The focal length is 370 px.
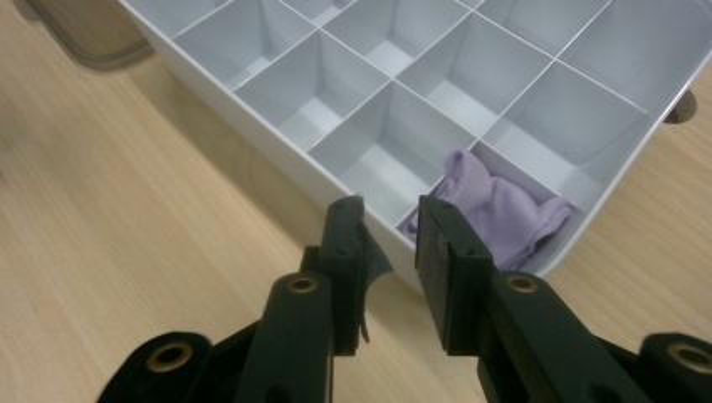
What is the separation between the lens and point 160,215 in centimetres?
24.0

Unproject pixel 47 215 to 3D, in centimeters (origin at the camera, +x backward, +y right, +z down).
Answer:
(-24.1, -20.4, 1.0)

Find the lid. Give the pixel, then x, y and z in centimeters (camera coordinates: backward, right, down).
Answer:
(91, 34), at (-30.5, -22.2, -14.1)

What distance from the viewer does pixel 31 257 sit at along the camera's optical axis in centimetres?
22.9

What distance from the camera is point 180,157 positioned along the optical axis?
257mm

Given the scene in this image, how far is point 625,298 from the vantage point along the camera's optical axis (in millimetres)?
215

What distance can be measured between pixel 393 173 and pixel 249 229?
0.333 ft

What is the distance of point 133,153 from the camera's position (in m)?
0.26

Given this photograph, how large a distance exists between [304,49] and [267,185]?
0.305 ft

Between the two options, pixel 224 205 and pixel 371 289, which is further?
pixel 224 205

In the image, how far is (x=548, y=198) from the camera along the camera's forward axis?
0.616ft

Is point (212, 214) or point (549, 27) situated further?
point (549, 27)

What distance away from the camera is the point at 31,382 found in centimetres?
20.1

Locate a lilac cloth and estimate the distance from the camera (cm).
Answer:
[496, 210], 19.0 cm

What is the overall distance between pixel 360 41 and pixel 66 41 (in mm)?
247

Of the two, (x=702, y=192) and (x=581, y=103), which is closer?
(x=581, y=103)

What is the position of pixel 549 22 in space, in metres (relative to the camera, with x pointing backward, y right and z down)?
(-0.260, 0.139, -0.128)

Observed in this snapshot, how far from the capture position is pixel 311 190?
0.710ft

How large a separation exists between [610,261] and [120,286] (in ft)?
0.99
